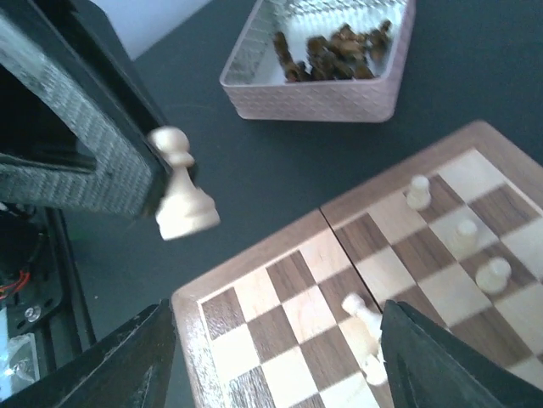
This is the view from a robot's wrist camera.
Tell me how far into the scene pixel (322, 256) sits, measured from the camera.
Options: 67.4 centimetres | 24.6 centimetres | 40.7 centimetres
24.6 centimetres
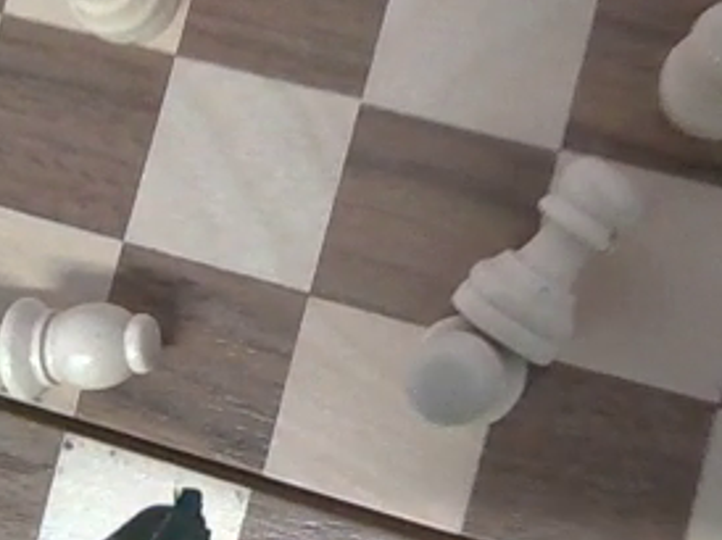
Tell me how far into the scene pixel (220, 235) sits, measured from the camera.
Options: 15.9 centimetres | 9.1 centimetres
15.9 centimetres
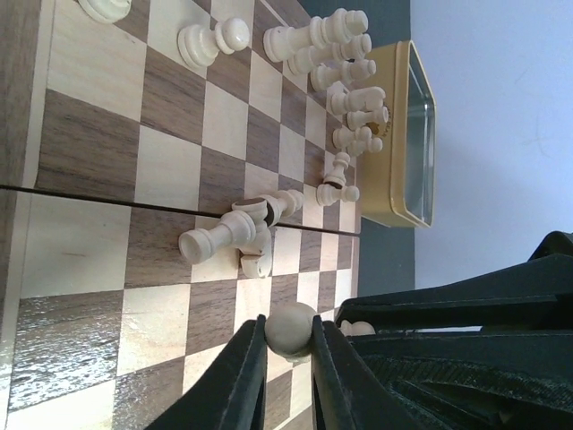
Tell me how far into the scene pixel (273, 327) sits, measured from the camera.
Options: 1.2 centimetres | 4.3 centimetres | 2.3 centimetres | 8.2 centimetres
8.2 centimetres
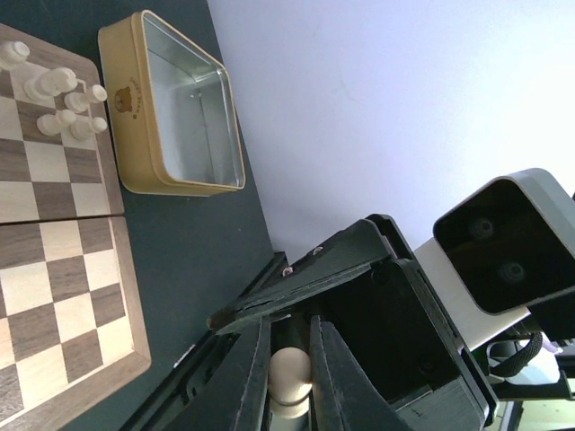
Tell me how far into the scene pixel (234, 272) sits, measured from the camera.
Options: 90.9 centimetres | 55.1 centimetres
55.1 centimetres
